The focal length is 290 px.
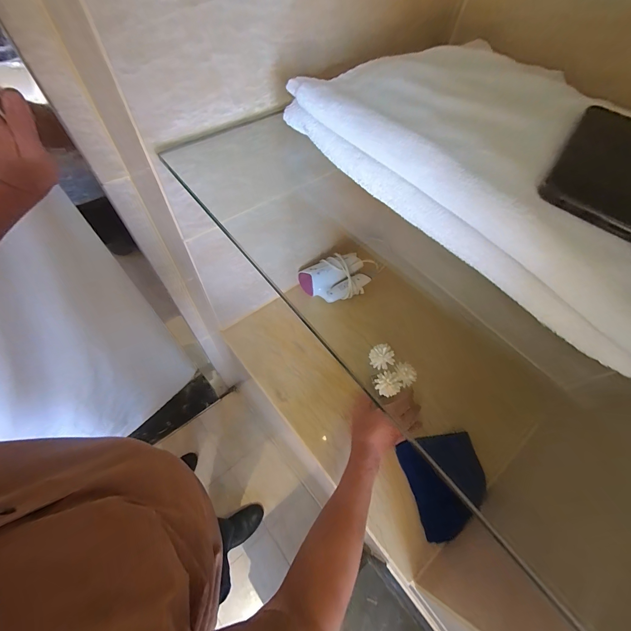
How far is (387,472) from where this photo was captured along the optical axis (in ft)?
1.792

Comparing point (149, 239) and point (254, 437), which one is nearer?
point (149, 239)

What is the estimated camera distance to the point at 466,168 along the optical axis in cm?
23.5

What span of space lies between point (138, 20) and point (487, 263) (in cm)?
35.3

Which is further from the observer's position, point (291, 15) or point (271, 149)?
point (271, 149)

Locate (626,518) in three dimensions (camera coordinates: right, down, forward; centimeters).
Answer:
(34.7, 22.8, 32.6)

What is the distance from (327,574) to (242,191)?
0.530 metres

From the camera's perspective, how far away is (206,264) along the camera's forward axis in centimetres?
49.8

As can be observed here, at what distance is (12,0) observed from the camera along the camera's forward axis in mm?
310

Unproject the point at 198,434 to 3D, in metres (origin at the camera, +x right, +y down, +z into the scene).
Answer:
(-0.555, 0.564, 1.333)

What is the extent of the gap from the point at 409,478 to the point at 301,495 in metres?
0.834

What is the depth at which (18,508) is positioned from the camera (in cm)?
19.3

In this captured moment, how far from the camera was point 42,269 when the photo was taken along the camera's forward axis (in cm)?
53.6

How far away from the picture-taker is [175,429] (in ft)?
4.342

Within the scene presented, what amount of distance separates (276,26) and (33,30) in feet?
0.927

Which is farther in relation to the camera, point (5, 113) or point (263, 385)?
point (263, 385)

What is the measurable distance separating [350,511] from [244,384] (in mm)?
1127

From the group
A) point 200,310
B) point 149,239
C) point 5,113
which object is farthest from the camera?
point 200,310

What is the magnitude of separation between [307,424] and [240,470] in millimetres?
888

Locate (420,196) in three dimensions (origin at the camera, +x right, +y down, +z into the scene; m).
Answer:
(0.092, -0.104, 0.261)

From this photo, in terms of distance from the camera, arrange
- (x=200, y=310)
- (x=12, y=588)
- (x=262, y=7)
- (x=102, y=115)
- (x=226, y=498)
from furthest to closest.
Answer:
(x=226, y=498) > (x=200, y=310) > (x=102, y=115) > (x=262, y=7) > (x=12, y=588)

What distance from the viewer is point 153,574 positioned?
0.223 meters

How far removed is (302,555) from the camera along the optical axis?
0.390 meters
